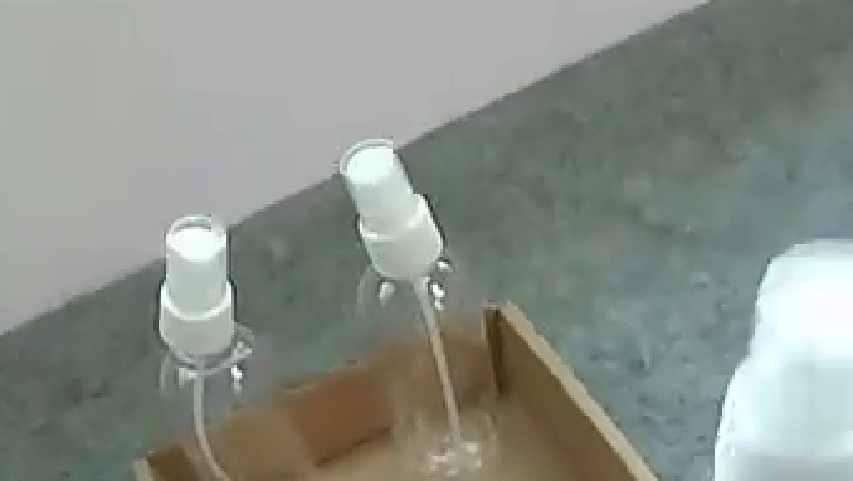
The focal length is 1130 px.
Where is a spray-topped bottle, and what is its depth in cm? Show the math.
Location: (232, 426)
Opposite edges: (166, 405), (270, 367)
Apparent size = √((270 − 166)² + (405 − 367)²) = 111 px
Actual size ≈ 3.6 cm
Depth = focal length × actual size ÷ apparent size = 1130 × 3.6 ÷ 111 = 36.6 cm
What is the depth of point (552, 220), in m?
0.489
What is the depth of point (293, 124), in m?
0.547
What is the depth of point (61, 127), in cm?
50.0
